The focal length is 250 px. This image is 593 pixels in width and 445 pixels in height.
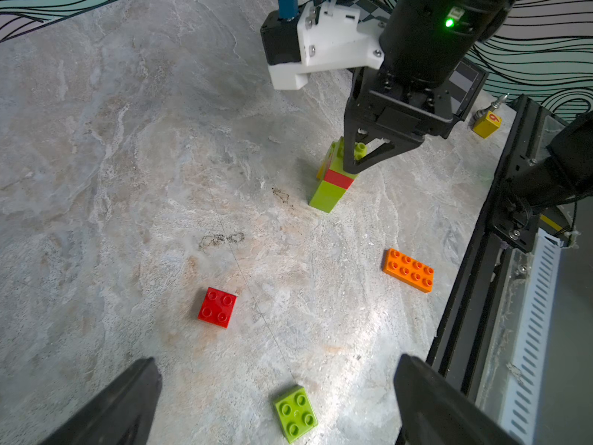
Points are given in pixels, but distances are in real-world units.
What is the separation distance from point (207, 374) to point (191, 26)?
52.9cm

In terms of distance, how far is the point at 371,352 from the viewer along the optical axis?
11.52 inches

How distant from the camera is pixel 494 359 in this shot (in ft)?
1.056

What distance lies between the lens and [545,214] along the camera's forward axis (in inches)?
17.69

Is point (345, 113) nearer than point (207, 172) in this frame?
Yes

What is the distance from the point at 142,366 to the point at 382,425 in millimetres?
279

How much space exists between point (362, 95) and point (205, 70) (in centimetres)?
32.8

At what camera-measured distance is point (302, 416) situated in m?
0.241

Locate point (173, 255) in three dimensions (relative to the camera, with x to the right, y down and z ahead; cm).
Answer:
(-14.4, 3.6, 27.7)

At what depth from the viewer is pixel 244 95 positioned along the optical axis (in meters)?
0.405

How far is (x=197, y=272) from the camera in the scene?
277 mm

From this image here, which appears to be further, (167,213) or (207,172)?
(207,172)

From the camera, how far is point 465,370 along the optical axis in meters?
0.310

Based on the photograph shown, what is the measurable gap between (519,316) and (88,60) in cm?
70.8

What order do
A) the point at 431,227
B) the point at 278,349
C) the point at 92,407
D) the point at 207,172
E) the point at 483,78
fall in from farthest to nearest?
1. the point at 483,78
2. the point at 431,227
3. the point at 207,172
4. the point at 278,349
5. the point at 92,407

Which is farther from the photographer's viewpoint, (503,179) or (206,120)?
(503,179)

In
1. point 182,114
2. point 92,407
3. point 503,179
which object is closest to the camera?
point 92,407

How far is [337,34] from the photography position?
19.8 cm

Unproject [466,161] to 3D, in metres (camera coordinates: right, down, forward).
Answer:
(0.298, -0.101, 0.472)

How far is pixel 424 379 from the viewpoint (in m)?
0.082

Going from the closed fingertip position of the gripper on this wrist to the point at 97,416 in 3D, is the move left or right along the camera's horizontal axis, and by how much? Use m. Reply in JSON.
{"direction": "left", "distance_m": 0.044}

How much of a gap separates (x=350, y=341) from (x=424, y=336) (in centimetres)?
9.7

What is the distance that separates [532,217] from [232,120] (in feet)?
1.631

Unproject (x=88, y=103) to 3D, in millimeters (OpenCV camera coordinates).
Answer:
(-294, -157, 328)

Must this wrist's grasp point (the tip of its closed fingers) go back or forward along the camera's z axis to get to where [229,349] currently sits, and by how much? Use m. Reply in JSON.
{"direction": "forward", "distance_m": 0.162}

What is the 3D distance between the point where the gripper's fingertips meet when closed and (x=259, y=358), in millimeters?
188

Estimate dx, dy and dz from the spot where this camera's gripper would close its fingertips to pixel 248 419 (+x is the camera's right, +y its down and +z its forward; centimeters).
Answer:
(-3.9, 12.8, 14.3)
